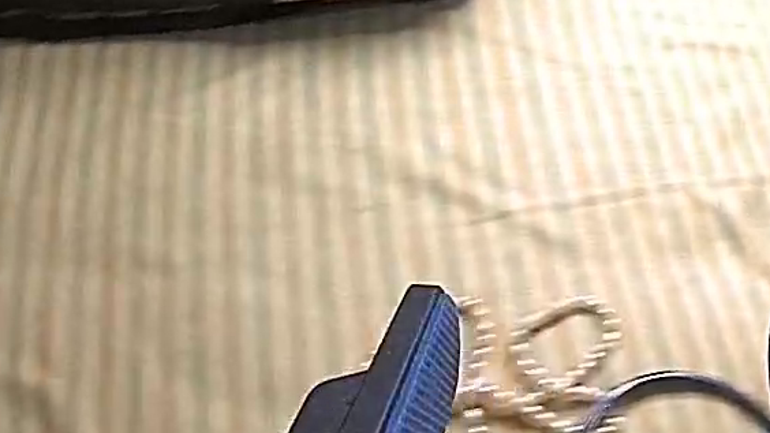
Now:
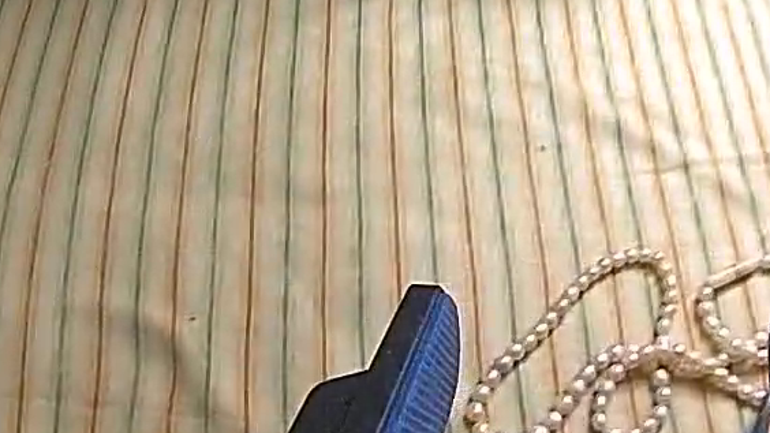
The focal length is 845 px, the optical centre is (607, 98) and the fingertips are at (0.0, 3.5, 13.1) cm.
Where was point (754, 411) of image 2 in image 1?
out of view
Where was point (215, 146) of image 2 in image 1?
[77, 227]
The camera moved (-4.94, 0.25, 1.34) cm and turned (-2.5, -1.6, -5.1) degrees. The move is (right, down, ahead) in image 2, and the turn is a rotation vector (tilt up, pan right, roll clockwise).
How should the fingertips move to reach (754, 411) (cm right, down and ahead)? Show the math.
Same point in image 1: out of view, so can't triangulate
Estimated depth ≈ 20.4 cm
Right of the camera ≈ 3.8 cm
Down from the camera ≈ 8.0 cm
From the fingertips = (right, down, depth) - fingertips = (3.8, 8.0, 20.4) - (0.0, 3.5, 13.1) = (3.8, 4.5, 7.3) cm
Would closing now pinch that exact spot? no
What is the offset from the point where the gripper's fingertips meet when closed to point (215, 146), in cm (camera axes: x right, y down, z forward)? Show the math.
Same point in image 1: (77, 227)
Lens distortion: too large to triangulate
Estimated depth ≈ 19.8 cm
Right of the camera ≈ -10.0 cm
Down from the camera ≈ 1.2 cm
From the fingertips = (right, down, depth) - fingertips = (-10.0, 1.2, 19.8) - (0.0, 3.5, 13.1) = (-10.0, -2.3, 6.7) cm
Would closing now pinch that exact spot? no
